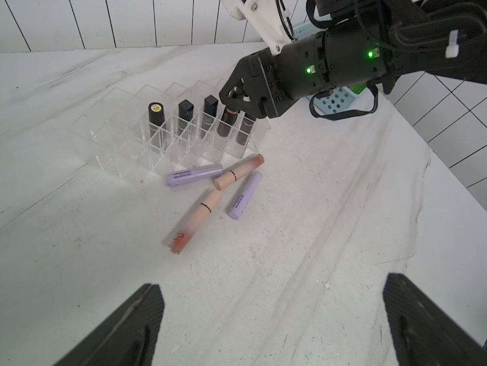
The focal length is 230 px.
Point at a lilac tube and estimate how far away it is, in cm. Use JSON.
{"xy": [244, 198], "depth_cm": 34.6}
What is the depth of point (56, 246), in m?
0.259
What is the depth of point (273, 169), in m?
0.405
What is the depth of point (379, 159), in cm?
50.6
